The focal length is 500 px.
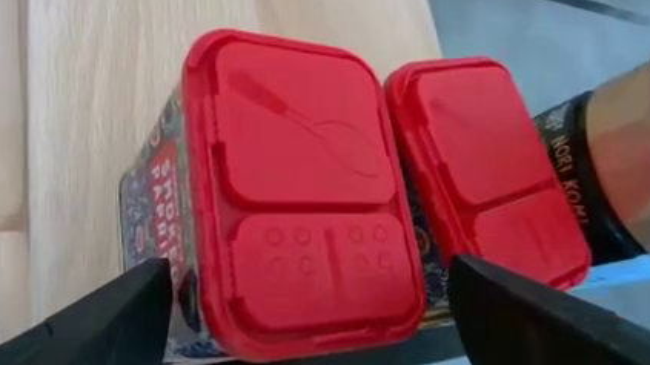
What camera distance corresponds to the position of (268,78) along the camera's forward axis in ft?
0.33

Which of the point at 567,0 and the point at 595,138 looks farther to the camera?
the point at 567,0

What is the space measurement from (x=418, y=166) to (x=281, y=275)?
1.72 inches

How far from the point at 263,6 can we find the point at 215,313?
0.539 ft

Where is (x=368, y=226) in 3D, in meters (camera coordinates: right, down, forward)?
(0.008, 0.009, 0.101)

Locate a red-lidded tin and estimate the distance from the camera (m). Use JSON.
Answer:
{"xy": [295, 215], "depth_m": 0.094}

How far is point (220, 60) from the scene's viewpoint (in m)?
0.10

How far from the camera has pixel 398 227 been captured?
0.10 m

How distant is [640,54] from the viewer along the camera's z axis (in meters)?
2.64

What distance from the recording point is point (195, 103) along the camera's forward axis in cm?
9.5

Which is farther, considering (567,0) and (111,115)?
(567,0)

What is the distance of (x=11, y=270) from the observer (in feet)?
0.83

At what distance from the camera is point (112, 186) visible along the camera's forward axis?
0.507 feet

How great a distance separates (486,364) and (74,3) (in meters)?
0.17

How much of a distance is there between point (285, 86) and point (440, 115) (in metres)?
0.04

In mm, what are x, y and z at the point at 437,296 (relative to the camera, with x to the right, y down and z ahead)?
(25, 26, 117)

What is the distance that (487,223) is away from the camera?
11.6 centimetres

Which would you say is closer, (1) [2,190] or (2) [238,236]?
(2) [238,236]
